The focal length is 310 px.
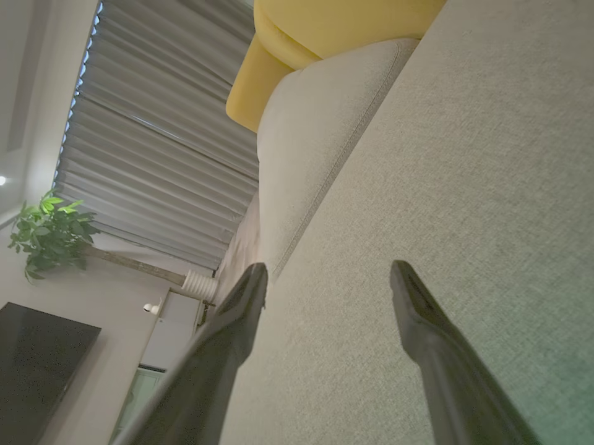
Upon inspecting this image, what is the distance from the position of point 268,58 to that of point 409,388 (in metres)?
2.759

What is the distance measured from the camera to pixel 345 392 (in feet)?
0.626

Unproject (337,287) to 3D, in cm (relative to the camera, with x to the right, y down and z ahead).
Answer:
(3.4, 5.5, 25.3)

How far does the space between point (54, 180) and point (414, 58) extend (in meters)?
4.395

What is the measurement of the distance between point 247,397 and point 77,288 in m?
3.399

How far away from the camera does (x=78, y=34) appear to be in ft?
10.285

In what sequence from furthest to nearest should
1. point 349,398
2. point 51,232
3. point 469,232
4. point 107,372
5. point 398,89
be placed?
point 51,232 → point 107,372 → point 398,89 → point 349,398 → point 469,232

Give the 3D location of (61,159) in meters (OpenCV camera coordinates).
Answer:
(-2.606, -0.691, 3.611)

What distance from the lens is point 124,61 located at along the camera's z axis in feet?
10.794

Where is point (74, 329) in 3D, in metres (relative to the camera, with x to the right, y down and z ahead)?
(-1.819, 0.881, 2.547)

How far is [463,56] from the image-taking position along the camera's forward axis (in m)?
0.241

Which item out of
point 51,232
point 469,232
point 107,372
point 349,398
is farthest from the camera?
point 51,232

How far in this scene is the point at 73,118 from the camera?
11.327 ft

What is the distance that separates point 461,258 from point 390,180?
4.50 inches

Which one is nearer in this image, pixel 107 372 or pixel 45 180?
pixel 107 372

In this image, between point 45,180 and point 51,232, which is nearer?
point 51,232

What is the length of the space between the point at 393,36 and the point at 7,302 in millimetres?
3274

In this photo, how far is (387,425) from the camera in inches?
6.02

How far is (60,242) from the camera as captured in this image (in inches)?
121.41

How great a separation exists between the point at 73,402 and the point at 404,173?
286.7 centimetres

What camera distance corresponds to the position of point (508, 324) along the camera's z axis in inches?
4.74

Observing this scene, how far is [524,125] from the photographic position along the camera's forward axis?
0.156 m

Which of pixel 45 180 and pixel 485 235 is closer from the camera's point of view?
pixel 485 235
